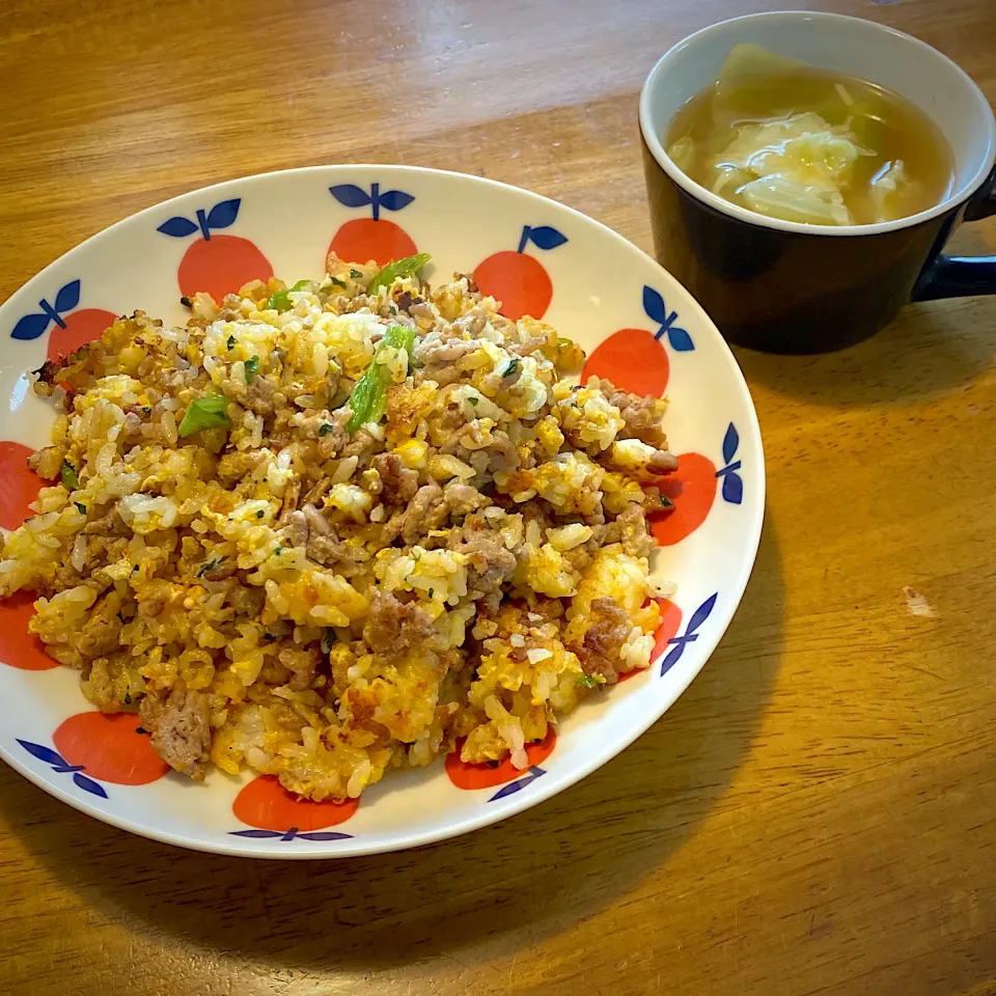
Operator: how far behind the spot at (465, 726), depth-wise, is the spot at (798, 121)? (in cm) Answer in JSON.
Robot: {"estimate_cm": 9.7}
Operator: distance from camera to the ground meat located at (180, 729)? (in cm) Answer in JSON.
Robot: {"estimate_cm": 37.6}
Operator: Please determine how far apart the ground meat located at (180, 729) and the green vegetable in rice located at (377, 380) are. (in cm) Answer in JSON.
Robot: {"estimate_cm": 12.0}
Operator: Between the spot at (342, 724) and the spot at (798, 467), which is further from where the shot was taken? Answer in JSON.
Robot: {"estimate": "spot at (798, 467)"}
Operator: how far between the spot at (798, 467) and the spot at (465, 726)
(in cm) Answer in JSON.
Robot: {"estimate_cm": 15.6}
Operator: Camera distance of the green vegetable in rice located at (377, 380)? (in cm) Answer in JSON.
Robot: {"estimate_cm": 41.3}
